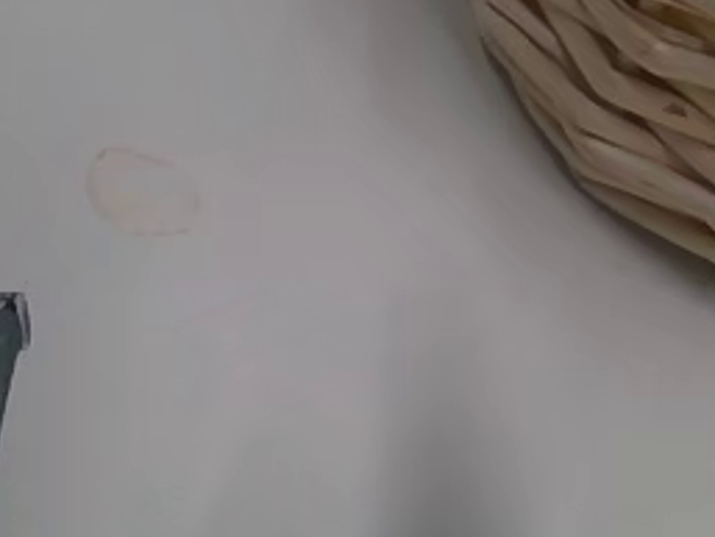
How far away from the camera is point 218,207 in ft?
0.61

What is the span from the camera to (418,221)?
0.635ft

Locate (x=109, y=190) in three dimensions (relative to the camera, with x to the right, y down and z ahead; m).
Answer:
(-0.042, -0.013, 0.184)

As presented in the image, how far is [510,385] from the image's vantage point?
0.17 metres

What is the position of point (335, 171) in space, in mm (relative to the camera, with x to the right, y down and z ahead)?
(-4, -18, 198)

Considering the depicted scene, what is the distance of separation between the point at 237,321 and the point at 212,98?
5.2 cm

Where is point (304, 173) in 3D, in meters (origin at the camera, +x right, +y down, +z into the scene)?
(-0.009, -0.017, 0.195)

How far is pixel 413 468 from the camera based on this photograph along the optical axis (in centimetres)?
16.1

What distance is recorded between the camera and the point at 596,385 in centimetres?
17.7

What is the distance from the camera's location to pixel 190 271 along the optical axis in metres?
0.18

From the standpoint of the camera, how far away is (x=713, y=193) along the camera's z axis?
0.18 meters

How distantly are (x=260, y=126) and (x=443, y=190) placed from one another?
0.04 metres

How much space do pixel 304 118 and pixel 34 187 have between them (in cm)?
5.2

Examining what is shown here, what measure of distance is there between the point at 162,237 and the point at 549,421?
68 mm

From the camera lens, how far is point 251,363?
6.56 inches

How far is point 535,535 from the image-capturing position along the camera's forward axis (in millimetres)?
157

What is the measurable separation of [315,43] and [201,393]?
0.09 metres
